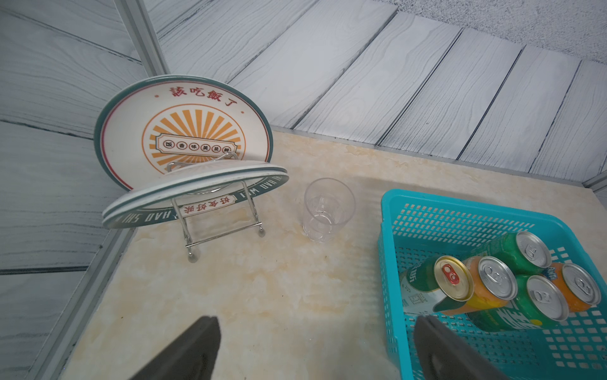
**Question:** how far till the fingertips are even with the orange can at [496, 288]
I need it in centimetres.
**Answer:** I'd say 13.2 centimetres.

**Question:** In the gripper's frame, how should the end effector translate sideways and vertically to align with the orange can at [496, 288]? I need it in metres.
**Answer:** Go 0.239 metres right and 0.129 metres down.

